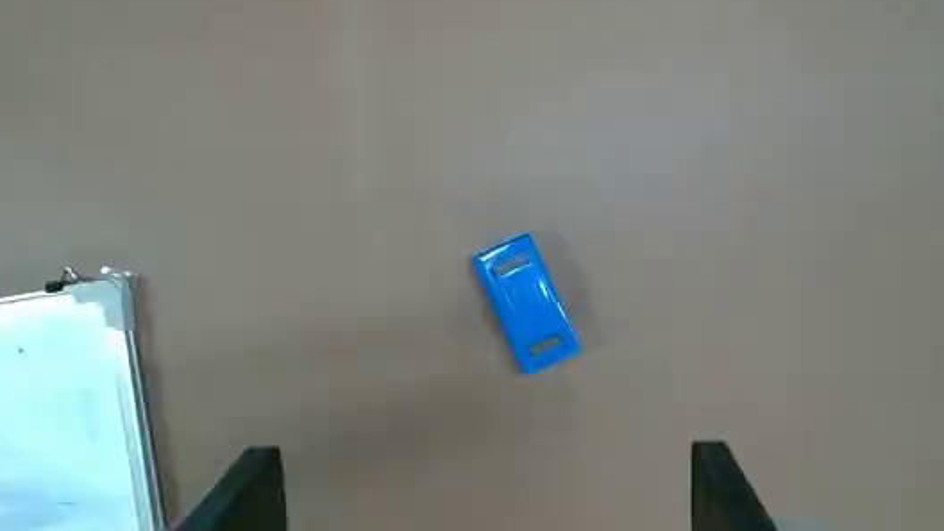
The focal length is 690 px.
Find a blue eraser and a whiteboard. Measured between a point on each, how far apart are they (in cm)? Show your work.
Blue eraser: pixel (512, 269), depth ≈ 56.5 cm
Whiteboard: pixel (58, 483), depth ≈ 57.6 cm
Gap in the image plane ≈ 42.3 cm
Depth gap = 57.6 - 56.5 = 1.1 cm
Total distance = √(gap in the image plane² + depth gap²) = √(42.3² + 1.1²) = 42.3 cm
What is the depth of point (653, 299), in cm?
59.9
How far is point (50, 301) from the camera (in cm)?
58.1
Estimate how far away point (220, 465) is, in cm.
59.2
